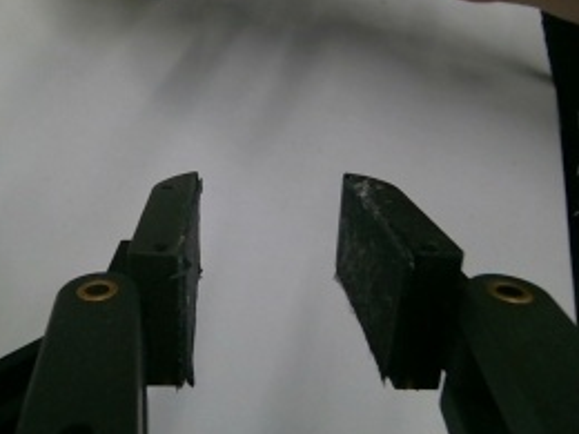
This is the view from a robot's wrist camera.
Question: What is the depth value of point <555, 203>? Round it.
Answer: Approximately 11 inches.

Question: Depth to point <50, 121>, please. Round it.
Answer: Approximately 7 inches.

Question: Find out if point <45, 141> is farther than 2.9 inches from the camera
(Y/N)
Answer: Y.

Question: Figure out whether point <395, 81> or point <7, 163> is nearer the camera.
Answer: Point <7, 163>.

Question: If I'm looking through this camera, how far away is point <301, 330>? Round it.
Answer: Approximately 7 inches.

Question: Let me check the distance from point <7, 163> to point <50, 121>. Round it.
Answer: Approximately 1 inch.

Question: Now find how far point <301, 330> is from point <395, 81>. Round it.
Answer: Approximately 6 inches.

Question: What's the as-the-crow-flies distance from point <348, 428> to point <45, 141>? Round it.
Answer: Approximately 6 inches.

